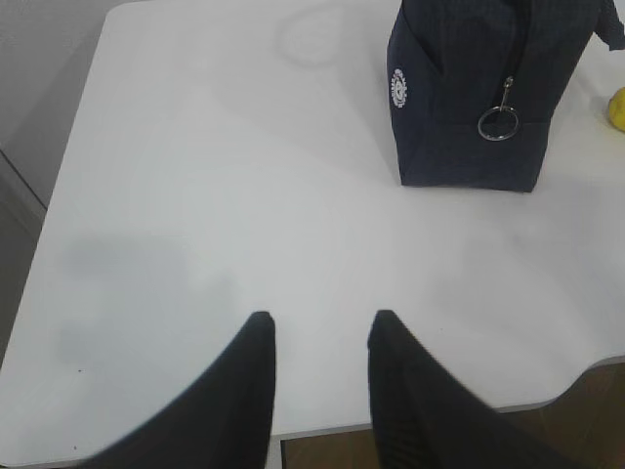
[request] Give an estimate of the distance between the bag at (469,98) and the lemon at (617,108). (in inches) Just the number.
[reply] 8.0
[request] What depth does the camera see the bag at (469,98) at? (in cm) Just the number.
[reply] 37.0
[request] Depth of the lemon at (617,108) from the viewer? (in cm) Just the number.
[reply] 47.0
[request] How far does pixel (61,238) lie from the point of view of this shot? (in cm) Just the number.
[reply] 43.8
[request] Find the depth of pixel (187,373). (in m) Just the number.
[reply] 0.362
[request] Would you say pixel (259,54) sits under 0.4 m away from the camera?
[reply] no
